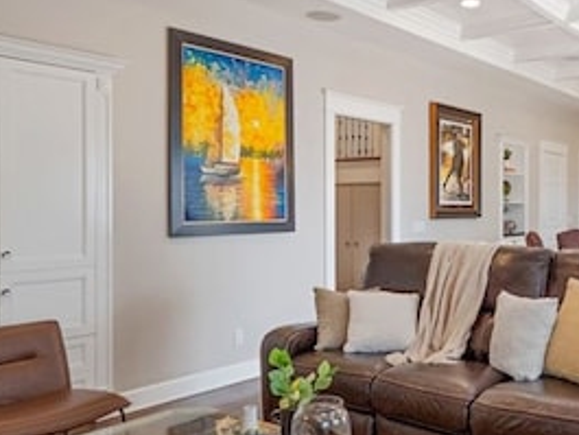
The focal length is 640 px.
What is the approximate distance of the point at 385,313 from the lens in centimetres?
333

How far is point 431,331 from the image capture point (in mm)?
3242

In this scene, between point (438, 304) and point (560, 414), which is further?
point (438, 304)

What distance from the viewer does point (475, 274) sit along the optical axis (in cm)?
325

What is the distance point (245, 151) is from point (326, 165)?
80 centimetres

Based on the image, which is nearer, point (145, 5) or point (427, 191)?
point (145, 5)

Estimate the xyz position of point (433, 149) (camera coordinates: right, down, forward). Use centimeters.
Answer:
(144, -67, 621)

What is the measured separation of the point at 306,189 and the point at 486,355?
2.41m

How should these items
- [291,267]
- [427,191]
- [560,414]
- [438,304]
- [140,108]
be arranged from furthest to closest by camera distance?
[427,191] → [291,267] → [140,108] → [438,304] → [560,414]

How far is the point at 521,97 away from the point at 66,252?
5.54 meters

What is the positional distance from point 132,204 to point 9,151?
2.37 feet

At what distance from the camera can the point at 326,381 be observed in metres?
1.81

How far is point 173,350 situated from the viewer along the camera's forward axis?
4426mm

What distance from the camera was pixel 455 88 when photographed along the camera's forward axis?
6486 mm

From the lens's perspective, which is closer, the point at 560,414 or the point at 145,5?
the point at 560,414

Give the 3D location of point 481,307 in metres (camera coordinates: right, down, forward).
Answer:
(0.99, 0.46, 3.19)

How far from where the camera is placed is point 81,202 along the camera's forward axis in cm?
402

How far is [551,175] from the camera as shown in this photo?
816 cm

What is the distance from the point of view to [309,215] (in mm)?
5158

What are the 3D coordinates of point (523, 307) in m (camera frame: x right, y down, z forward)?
(1.08, 0.42, 2.81)

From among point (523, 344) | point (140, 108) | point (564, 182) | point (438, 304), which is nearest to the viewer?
point (523, 344)

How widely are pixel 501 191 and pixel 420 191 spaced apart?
1.59 m

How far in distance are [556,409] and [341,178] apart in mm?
4849
